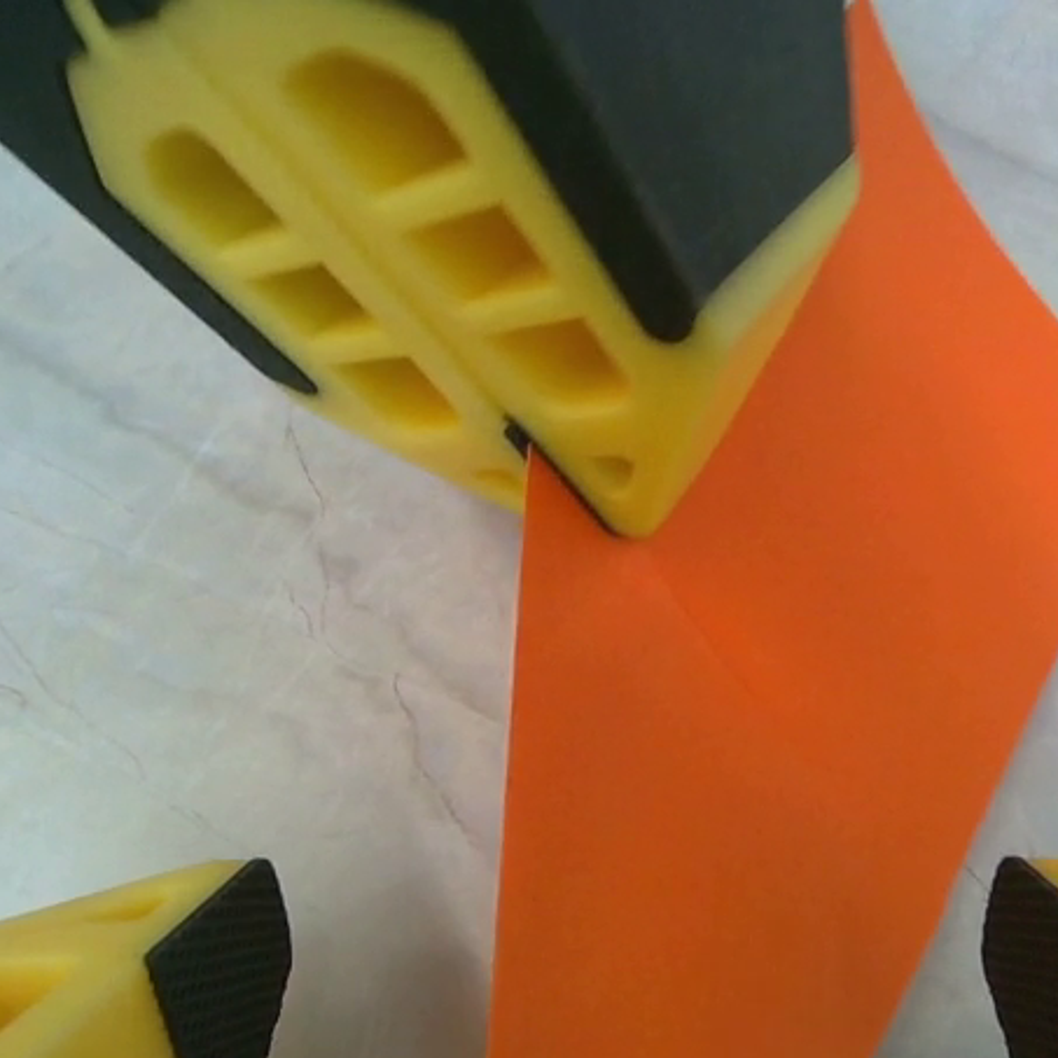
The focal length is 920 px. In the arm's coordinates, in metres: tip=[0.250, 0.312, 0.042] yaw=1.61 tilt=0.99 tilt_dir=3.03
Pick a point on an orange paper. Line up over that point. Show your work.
Orange paper: pixel (778, 694)
Spot straight below the gripper: (609, 931)
Gap right in the image ≈ 0.023 m
Gap up in the image ≈ 0.031 m
Image right, in the arm's axes = (cos(yaw), sin(yaw)) = (cos(1.61), sin(1.61)) = (-0.039, 0.999)
Image up, in the arm's axes = (-sin(yaw), cos(yaw)) = (-0.999, -0.039)
Move = gap right × image right + gap up × image up = 0.023 × (-0.039, 0.999) + 0.031 × (-0.999, -0.039) = (-0.032, 0.022) m
Goal = tip + move = (0.250, 0.312) + (-0.032, 0.022) = (0.218, 0.334) m
Distance to move = √((-0.032)² + 0.022²) = 0.039 m
Lined up to begin with (within 0.02 m)? 0.039 ≥ 0.02, so no
